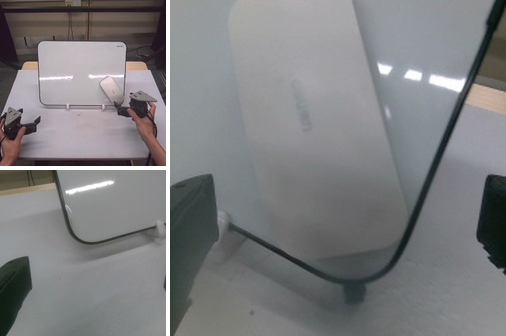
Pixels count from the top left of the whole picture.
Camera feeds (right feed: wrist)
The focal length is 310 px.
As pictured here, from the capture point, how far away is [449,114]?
14.3cm

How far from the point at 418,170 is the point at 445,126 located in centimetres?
2.3

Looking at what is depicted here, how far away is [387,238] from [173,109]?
14.9 cm

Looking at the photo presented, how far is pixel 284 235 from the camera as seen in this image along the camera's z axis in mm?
160

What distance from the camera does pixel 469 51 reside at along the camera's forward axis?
0.14 metres

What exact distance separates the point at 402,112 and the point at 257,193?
0.09m

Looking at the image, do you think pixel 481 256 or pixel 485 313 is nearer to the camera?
pixel 485 313

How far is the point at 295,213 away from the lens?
158 mm

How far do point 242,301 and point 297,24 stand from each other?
156 millimetres

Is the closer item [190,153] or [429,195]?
[190,153]

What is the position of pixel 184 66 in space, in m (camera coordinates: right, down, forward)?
(-0.095, -0.063, 0.183)

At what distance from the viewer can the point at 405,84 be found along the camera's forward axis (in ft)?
0.49

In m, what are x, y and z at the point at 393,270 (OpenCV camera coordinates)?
(0.034, 0.064, 0.191)

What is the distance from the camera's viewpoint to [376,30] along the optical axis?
0.15 meters

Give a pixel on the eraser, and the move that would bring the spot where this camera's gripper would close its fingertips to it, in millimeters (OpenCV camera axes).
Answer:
(319, 133), offset (-12, -24, 45)

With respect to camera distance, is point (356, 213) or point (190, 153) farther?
point (190, 153)

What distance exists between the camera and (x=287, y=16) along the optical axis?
16.5cm

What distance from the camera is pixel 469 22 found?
14.4cm
